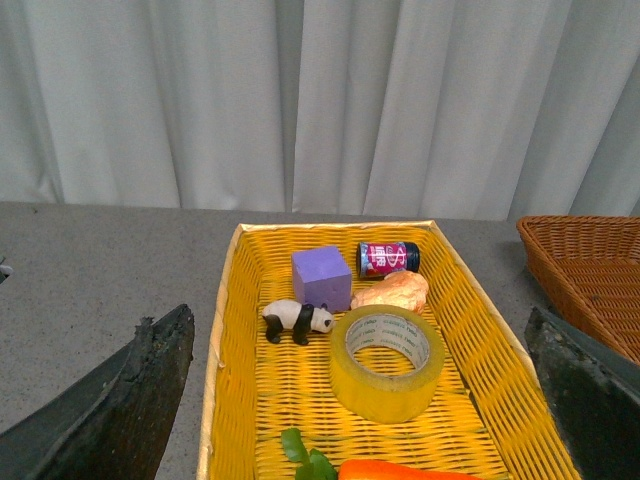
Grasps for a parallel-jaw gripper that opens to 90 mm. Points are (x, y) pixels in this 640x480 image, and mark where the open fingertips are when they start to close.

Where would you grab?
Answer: [[408, 370], [449, 379]]

